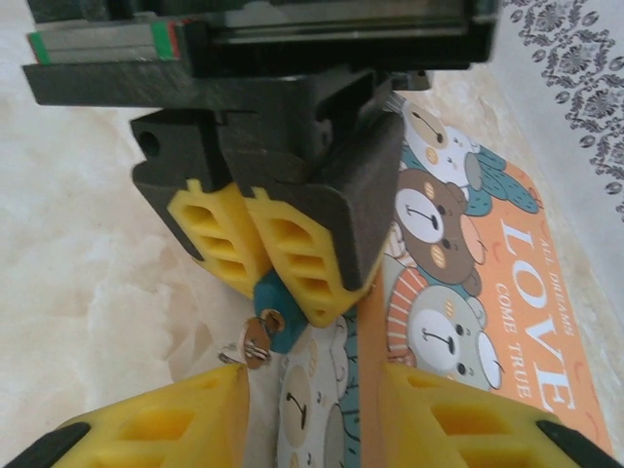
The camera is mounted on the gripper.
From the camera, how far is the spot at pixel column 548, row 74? 45.2 centimeters
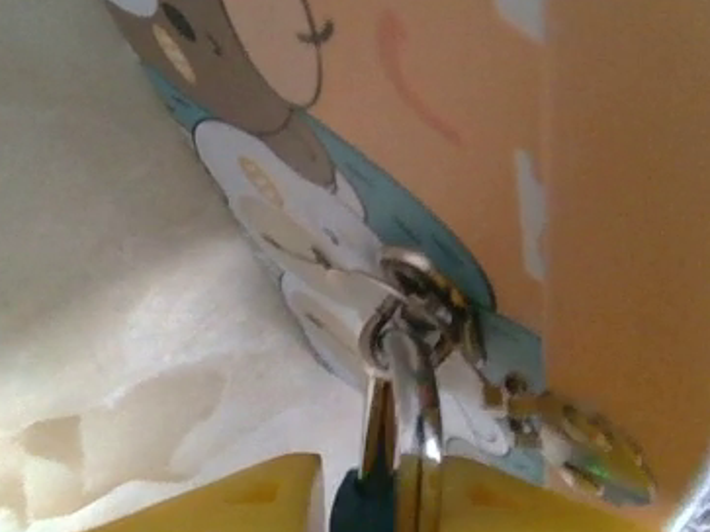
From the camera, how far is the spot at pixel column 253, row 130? 8.5 centimeters
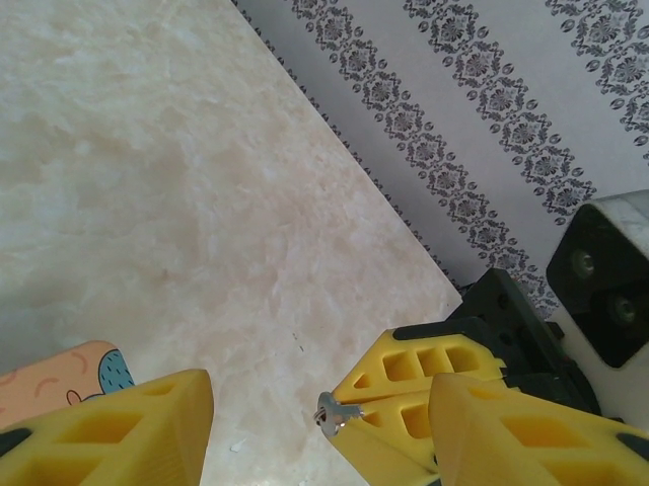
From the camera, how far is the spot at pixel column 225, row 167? 44.1 centimeters
